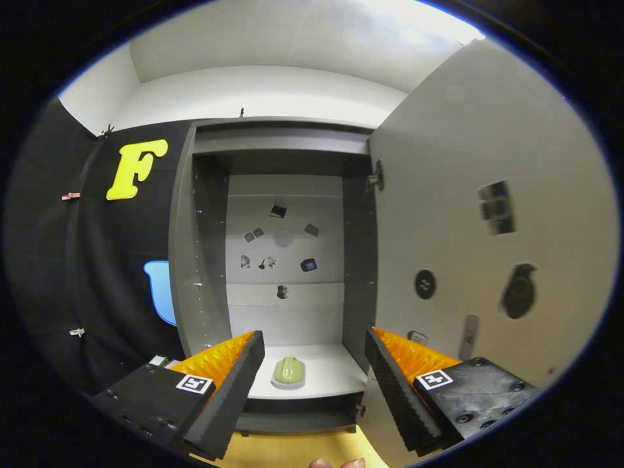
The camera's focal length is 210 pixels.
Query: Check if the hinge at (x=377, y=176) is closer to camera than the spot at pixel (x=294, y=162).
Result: Yes.
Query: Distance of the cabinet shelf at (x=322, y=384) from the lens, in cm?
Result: 36.6 cm.
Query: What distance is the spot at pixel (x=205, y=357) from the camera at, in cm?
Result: 9.0 cm.
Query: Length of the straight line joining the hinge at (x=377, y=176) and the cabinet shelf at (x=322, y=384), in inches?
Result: 20.4 in.
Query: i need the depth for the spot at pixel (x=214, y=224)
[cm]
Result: 50.8 cm.
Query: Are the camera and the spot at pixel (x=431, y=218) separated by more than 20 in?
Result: No.
